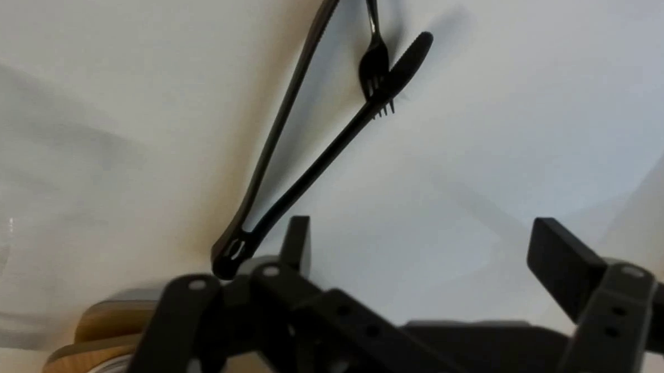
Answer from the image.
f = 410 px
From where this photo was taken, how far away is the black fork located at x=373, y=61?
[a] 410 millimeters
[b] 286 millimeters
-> b
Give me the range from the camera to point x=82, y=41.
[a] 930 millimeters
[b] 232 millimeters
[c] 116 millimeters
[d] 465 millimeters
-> b
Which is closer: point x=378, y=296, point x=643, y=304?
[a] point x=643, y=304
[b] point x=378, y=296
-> a
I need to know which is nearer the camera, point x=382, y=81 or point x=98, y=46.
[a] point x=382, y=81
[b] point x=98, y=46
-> b
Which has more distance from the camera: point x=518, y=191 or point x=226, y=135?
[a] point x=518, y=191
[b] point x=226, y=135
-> a
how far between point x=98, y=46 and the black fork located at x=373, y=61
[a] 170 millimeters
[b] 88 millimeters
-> a
